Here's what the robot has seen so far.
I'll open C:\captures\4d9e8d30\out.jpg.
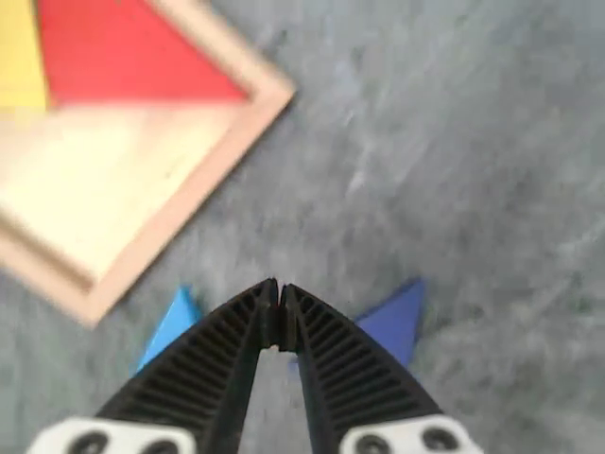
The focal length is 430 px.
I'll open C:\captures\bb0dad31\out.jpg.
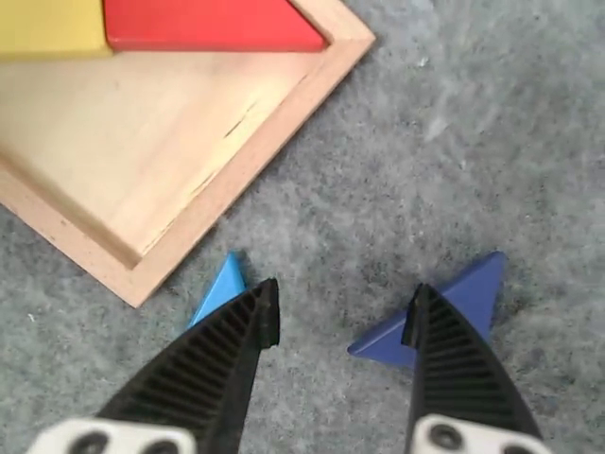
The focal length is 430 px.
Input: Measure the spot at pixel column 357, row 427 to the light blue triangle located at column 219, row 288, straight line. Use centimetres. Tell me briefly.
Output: My estimate is 7.7 centimetres.
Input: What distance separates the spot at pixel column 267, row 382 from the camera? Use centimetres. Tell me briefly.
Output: 16.1 centimetres or so.
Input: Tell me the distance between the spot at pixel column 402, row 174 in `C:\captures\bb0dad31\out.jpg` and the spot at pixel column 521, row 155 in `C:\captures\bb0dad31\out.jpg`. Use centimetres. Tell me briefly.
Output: Best guess: 4.5 centimetres.
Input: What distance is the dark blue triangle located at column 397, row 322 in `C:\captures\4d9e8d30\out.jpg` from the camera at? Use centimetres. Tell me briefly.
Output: That's 17.9 centimetres.
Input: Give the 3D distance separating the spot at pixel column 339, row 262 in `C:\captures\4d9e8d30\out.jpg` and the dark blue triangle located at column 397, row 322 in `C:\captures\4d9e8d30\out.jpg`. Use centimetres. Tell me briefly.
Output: Straight line: 3.5 centimetres.
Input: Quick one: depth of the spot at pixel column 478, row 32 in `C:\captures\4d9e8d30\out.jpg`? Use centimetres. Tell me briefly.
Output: I'd say 16.9 centimetres.
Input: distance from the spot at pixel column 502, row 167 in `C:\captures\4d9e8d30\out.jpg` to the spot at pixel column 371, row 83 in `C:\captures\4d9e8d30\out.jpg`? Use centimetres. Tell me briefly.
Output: They're about 6.5 centimetres apart.
